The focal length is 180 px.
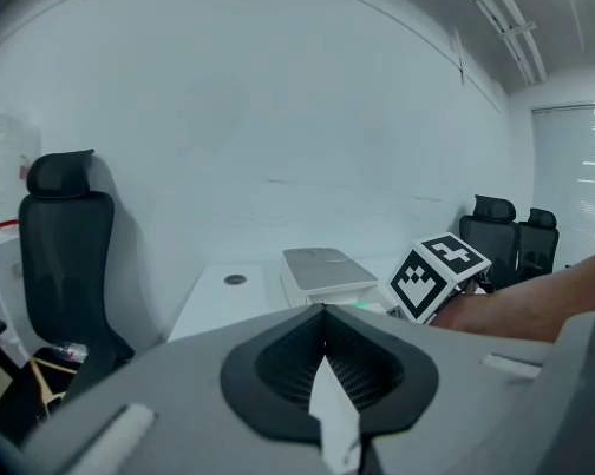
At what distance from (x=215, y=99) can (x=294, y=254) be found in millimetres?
597

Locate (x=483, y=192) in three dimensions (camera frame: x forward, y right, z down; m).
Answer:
(0.998, 1.575, -0.354)

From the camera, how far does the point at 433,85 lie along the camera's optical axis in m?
0.67

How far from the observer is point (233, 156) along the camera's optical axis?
0.57 meters

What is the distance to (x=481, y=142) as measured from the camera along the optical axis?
0.88 m

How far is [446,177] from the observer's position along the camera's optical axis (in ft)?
2.72

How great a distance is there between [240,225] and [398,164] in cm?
75.8

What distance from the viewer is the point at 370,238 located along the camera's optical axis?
30.36 inches

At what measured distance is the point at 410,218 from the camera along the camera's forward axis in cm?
81.2

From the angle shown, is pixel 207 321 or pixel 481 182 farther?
pixel 481 182

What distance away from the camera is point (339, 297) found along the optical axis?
1.288ft

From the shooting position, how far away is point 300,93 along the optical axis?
556 mm

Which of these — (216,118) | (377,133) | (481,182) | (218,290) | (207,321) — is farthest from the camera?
(481,182)

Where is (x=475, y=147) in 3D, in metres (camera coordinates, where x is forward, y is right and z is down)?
(0.866, 1.371, -0.686)

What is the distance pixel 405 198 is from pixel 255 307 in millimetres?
817

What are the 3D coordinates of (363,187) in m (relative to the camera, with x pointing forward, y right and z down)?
(0.707, 0.279, -0.213)

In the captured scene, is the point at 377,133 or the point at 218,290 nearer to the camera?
the point at 218,290

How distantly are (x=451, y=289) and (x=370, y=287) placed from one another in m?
0.29

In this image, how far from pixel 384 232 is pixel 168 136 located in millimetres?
965

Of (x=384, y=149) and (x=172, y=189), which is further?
(x=384, y=149)

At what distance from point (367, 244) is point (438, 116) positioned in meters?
0.93

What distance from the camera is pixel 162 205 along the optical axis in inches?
21.57

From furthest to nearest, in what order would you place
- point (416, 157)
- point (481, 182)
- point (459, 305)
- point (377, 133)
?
point (481, 182)
point (416, 157)
point (377, 133)
point (459, 305)
